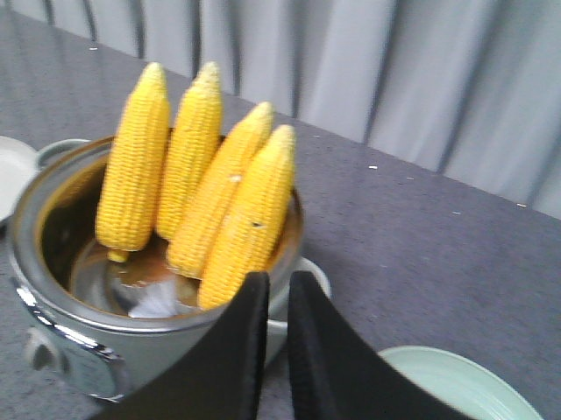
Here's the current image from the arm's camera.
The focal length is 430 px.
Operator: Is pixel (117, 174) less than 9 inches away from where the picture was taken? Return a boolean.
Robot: false
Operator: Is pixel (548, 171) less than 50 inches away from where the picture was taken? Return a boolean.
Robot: true
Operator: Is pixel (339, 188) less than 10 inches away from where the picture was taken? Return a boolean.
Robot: false
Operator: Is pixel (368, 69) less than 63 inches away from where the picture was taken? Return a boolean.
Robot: true
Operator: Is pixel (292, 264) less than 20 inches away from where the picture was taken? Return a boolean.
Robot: true
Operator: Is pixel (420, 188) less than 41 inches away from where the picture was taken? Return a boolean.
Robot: true
